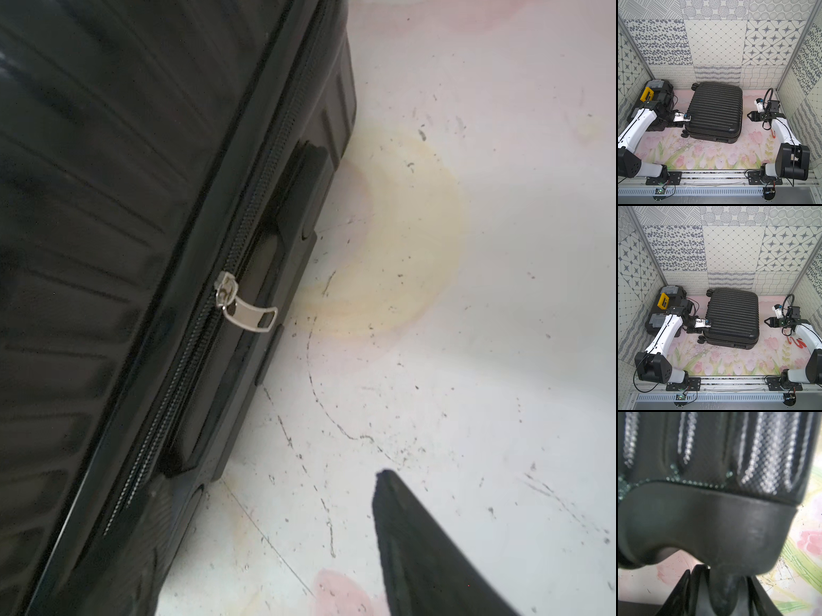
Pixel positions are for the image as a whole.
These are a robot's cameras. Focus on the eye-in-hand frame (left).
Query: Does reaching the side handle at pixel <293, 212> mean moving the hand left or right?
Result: Right.
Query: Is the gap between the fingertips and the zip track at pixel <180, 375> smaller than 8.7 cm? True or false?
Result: True.
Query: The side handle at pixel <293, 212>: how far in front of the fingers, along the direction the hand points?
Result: 12.3 cm.
